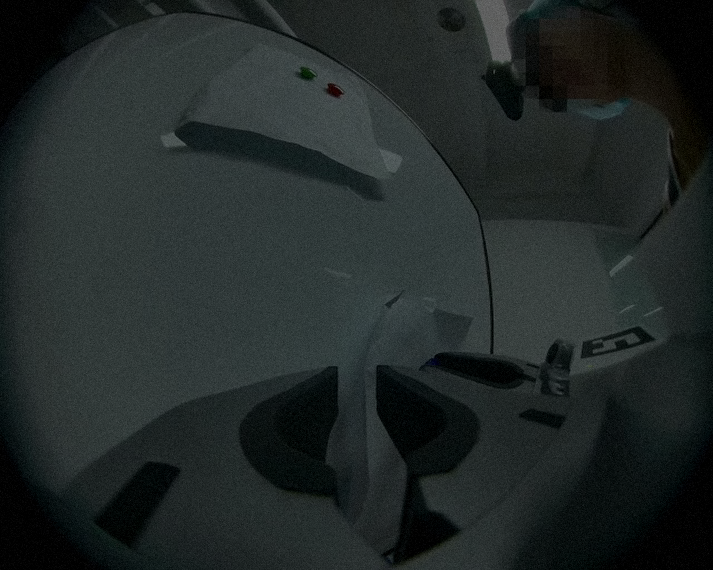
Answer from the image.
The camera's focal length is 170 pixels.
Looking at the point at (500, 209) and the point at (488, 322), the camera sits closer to the point at (488, 322).
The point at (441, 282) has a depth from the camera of 216 mm.
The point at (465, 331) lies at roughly 216 mm from the camera.
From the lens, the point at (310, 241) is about 111 mm away.
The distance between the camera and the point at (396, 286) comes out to 155 mm.
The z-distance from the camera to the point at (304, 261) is 106 mm.
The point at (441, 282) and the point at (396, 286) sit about 99 mm from each other.
